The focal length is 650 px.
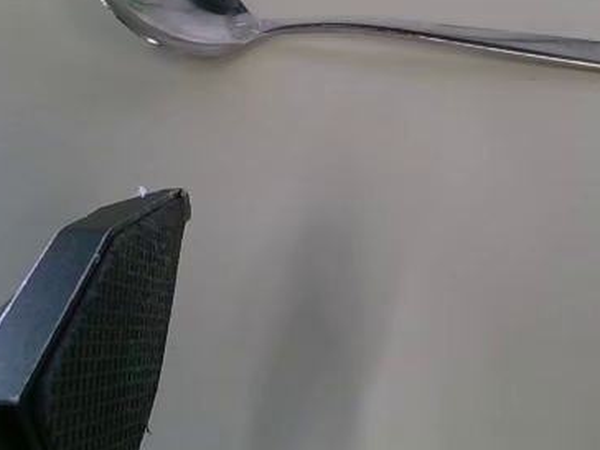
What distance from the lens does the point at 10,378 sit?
5.9 centimetres

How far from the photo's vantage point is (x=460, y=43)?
0.19m

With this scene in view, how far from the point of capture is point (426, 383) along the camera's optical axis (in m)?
0.14

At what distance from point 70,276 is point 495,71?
0.15 m

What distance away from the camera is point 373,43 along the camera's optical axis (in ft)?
0.62

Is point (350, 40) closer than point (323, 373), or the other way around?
point (323, 373)

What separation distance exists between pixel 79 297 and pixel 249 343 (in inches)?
2.83

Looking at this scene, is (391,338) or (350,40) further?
(350,40)

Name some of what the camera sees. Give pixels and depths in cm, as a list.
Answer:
- spoon (188,14): 17.9 cm

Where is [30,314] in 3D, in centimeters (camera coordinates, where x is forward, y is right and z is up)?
(6.6, -2.7, -0.9)

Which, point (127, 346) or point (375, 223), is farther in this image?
point (375, 223)

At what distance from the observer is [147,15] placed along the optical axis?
175 millimetres

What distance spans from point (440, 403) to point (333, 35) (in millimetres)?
109

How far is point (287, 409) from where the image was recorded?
131mm

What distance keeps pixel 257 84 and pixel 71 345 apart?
12.2 cm

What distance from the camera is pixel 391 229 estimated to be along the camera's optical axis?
6.11 inches

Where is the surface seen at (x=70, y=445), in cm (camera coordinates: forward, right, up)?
(6.4, -2.2, -2.1)

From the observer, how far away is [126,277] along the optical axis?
3.06 inches
